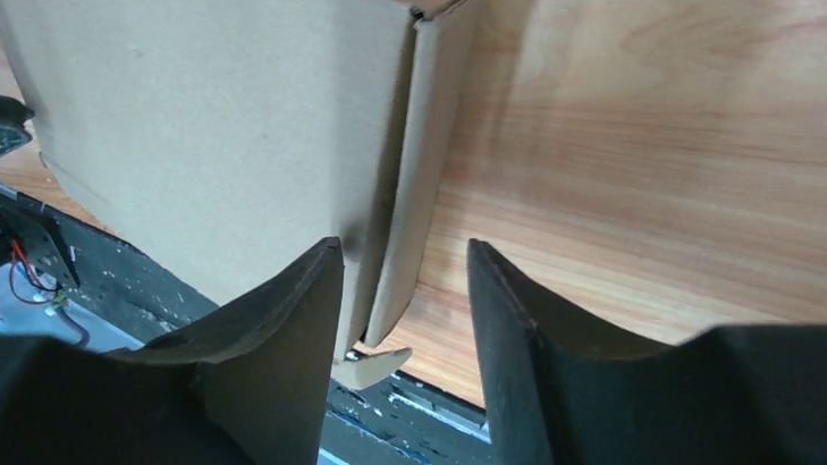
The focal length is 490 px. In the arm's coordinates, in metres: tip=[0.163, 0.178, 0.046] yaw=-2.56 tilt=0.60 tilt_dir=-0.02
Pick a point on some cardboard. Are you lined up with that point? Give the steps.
Cardboard: at (238, 50)
Spot straight below the gripper: (397, 240)
Error right in the picture ≈ -0.049 m
Error up in the picture ≈ 0.055 m
Picture right, in the arm's axes = (cos(yaw), sin(yaw)) = (cos(-2.56), sin(-2.56)) = (-0.836, -0.549)
Picture up, in the arm's axes = (-sin(yaw), cos(yaw)) = (0.549, -0.836)
Move = error right × picture right + error up × picture up = -0.049 × (-0.836, -0.549) + 0.055 × (0.549, -0.836) = (0.071, -0.019) m
Target = tip + move = (0.163, 0.178) + (0.071, -0.019) = (0.234, 0.159) m
Distance to move = √(0.071² + (-0.019)²) = 0.073 m
Lined up (within 0.02 m)? 0.073 ≥ 0.02, so no
